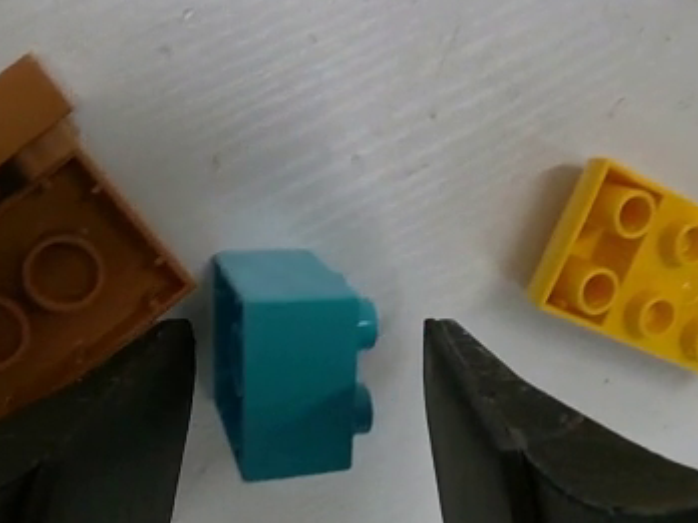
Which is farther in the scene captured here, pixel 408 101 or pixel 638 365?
pixel 638 365

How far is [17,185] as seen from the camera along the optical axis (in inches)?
4.69

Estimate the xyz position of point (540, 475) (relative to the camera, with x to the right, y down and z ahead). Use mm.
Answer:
(18, 20, 75)

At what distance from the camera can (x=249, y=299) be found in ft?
0.41

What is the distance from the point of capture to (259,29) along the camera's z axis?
0.14 meters

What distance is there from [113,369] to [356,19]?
78 mm

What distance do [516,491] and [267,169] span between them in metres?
0.09

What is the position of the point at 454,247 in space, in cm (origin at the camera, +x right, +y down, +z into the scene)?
(2.2, -0.3, 16.4)

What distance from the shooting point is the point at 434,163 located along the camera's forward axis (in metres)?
0.16

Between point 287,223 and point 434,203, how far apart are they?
0.03 metres

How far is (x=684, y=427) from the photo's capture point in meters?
0.20

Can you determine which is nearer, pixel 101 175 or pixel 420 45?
pixel 101 175

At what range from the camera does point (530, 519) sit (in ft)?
0.23

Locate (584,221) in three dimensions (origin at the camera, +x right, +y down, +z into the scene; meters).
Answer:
(0.046, -0.008, 0.154)

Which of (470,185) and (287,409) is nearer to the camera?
(287,409)

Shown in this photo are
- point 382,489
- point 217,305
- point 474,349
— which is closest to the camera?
point 474,349

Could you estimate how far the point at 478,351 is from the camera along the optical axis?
0.12 metres

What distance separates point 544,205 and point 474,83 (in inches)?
1.22

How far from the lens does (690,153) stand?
17.6 cm

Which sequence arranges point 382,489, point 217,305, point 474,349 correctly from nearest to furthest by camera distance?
point 474,349, point 217,305, point 382,489

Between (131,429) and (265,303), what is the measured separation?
30 millimetres

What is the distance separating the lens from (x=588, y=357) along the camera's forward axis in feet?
0.59

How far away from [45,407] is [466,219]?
0.09 meters
